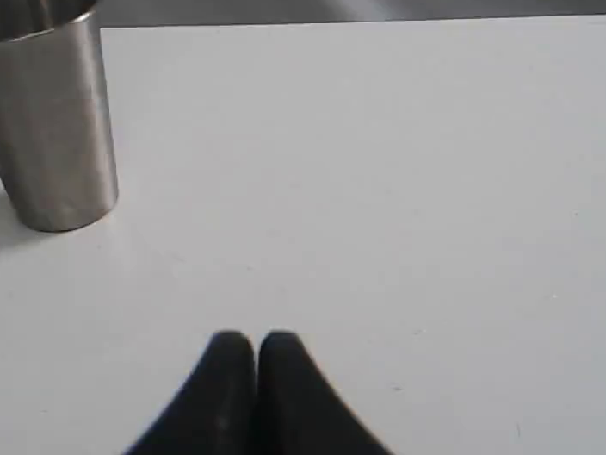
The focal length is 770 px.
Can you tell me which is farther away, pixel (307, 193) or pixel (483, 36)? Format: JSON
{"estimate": "pixel (483, 36)"}
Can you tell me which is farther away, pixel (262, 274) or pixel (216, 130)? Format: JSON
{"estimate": "pixel (216, 130)"}
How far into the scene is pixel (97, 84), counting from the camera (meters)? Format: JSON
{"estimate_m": 0.399}
